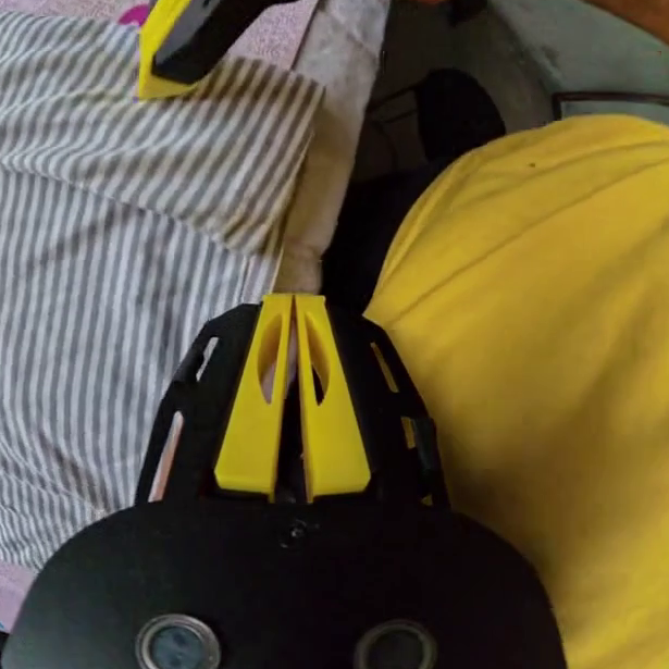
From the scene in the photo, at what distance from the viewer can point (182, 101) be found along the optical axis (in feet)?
0.559

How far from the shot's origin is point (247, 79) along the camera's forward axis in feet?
0.634

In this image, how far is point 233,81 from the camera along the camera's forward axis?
187mm

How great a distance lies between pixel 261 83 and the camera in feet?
0.653
